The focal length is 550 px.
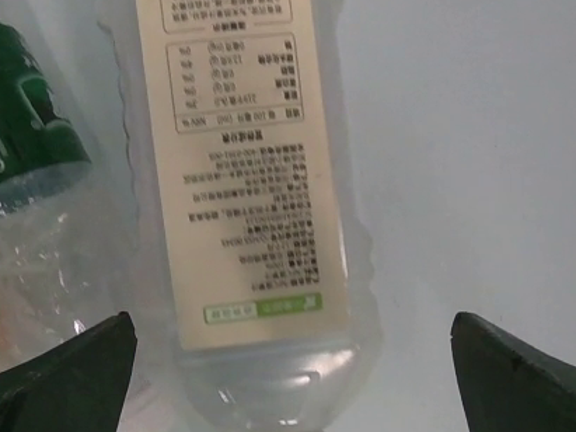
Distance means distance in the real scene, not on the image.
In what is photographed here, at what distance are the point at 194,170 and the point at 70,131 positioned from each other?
2.82 inches

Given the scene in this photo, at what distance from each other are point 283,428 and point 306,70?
0.12 meters

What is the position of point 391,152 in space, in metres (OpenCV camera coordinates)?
(0.046, -0.028, 0.246)

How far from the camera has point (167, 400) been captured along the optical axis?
0.654 feet

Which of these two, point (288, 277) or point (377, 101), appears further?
point (377, 101)

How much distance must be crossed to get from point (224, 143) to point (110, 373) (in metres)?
0.07

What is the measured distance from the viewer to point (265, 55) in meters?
0.17

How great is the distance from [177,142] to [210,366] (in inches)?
2.66

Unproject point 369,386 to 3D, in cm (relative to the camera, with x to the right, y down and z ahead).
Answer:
(3.7, 7.7, 24.1)

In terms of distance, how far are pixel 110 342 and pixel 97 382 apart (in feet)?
0.04

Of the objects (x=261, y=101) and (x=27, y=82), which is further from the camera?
(x=27, y=82)

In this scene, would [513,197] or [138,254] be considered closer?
[138,254]

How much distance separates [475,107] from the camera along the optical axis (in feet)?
0.81

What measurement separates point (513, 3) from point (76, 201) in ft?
0.67

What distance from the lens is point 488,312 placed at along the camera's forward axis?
24.5 centimetres

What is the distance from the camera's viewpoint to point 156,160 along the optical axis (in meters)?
0.16

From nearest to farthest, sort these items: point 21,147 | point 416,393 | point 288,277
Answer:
1. point 288,277
2. point 21,147
3. point 416,393

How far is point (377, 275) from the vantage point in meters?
0.24

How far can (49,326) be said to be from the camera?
0.20 metres

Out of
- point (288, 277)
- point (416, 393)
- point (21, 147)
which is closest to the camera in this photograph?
point (288, 277)

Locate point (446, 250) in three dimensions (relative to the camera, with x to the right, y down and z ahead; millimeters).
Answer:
(71, 16, 245)

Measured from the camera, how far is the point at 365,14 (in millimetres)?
248

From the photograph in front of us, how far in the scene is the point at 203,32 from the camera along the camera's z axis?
16.5 centimetres
